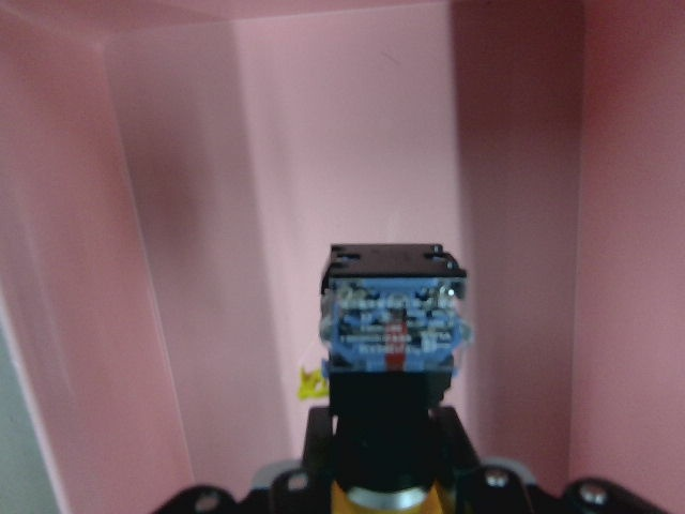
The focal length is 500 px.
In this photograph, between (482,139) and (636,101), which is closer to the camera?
(636,101)

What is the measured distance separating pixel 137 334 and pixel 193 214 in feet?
0.200

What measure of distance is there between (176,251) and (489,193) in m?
0.156

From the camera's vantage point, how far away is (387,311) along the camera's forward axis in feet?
0.381

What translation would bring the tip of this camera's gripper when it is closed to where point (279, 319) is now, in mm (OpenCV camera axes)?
(-45, -27, 94)

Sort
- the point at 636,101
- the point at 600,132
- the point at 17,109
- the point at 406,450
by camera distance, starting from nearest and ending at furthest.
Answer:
the point at 406,450 → the point at 17,109 → the point at 636,101 → the point at 600,132

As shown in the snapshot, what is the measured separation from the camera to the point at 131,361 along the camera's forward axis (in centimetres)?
21.8

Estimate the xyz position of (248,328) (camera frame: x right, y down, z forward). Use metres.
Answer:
(-0.049, 0.036, 0.255)

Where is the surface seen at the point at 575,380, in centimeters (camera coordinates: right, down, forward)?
(12.7, 6.7, 27.3)

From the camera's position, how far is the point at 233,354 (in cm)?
25.8

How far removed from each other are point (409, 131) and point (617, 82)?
0.295 ft

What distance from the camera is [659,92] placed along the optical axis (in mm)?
187

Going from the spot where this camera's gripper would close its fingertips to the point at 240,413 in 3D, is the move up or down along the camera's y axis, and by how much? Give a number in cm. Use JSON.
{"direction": "down", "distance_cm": 2.5}

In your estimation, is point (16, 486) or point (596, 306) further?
point (16, 486)

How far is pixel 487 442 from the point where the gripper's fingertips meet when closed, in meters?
0.149

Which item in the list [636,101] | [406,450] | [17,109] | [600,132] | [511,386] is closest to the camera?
[406,450]

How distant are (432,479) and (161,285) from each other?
0.167 m

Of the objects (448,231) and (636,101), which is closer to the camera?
(636,101)

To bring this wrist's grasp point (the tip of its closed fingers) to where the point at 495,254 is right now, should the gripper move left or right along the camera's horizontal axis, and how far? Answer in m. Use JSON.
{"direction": "right", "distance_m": 0.065}

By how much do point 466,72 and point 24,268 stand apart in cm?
19.5

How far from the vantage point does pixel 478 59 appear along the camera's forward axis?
22.8 centimetres

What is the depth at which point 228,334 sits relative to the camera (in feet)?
0.835

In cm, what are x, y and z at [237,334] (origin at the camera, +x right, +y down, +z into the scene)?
(-5.5, 3.9, 25.5)

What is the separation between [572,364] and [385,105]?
6.77 inches

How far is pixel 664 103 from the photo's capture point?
185mm

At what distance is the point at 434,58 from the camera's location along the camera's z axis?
22.7cm

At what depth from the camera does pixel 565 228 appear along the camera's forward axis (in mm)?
251
